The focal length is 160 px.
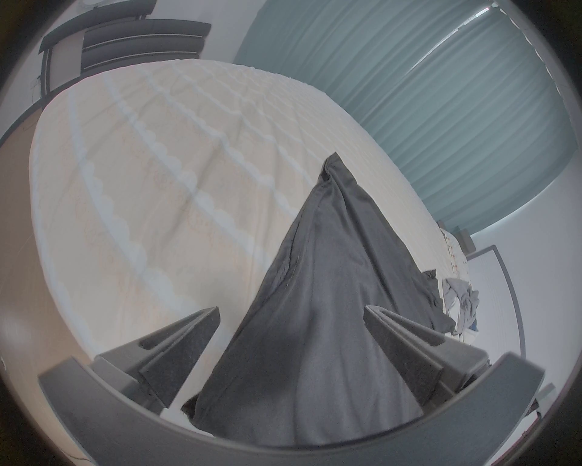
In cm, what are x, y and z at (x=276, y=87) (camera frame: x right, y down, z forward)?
(-4.6, -47.8, 40.3)

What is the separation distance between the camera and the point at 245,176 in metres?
0.171

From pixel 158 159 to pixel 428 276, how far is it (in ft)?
2.046

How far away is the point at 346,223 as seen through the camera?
22.0 cm

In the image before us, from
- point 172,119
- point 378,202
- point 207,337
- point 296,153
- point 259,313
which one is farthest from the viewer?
point 378,202

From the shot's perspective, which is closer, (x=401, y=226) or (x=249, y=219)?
(x=249, y=219)

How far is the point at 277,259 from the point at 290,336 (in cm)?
6.9

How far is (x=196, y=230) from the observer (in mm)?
121

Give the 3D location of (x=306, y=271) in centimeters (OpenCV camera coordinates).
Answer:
(1.7, 4.0, 15.8)

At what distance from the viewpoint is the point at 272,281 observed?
13.6 cm

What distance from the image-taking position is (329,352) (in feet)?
0.415

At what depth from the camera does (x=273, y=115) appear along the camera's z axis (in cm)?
28.1

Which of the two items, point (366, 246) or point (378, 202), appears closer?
point (366, 246)

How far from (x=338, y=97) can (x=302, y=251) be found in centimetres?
161.2

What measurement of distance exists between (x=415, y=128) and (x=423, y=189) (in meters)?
0.565

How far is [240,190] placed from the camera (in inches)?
6.31

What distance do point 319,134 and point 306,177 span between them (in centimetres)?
21.2

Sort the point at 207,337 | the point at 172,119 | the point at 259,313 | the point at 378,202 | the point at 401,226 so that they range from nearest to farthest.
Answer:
the point at 207,337 → the point at 259,313 → the point at 172,119 → the point at 378,202 → the point at 401,226

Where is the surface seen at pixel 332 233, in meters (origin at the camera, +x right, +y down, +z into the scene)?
(0.055, 0.002, 0.202)

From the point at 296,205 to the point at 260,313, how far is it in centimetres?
13.0

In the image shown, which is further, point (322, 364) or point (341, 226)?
point (341, 226)

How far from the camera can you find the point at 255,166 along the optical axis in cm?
18.5

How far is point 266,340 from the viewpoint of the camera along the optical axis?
0.350ft
